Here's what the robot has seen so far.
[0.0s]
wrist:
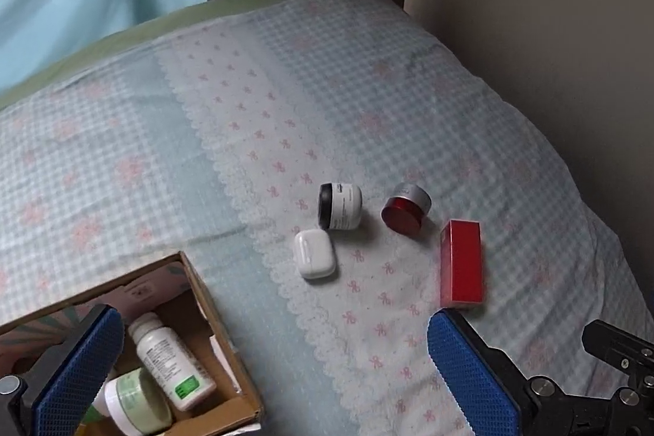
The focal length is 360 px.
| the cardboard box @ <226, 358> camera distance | 0.29 metres. |
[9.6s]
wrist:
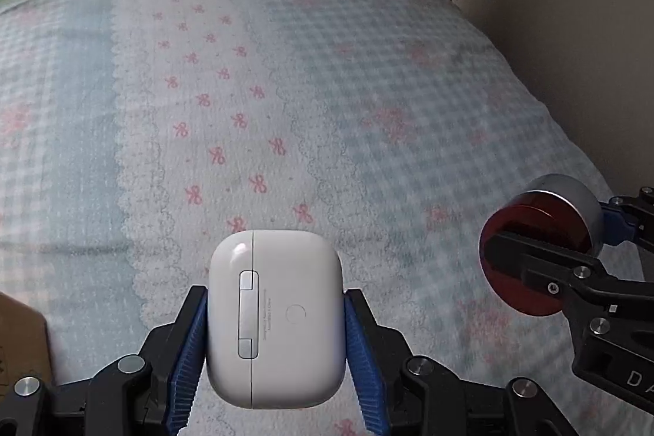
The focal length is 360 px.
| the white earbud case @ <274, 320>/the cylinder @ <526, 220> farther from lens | The cylinder. |
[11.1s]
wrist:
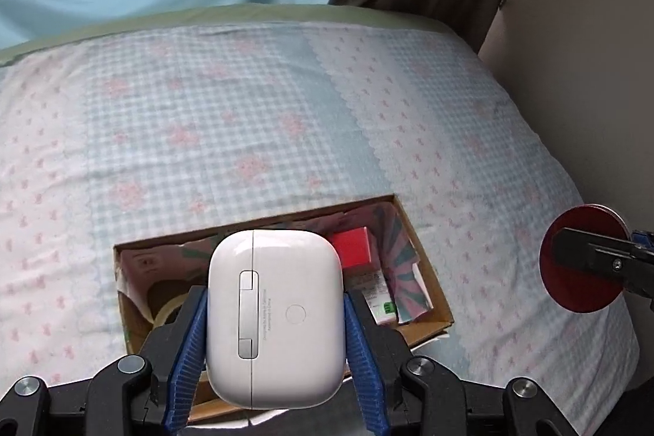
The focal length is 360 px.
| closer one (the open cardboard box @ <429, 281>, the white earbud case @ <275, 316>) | The white earbud case. |
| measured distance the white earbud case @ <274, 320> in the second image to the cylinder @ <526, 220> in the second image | 0.11 metres. |
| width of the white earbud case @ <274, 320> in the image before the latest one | 0.04 metres. |
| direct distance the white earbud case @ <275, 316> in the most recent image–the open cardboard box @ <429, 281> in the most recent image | 0.32 metres. |
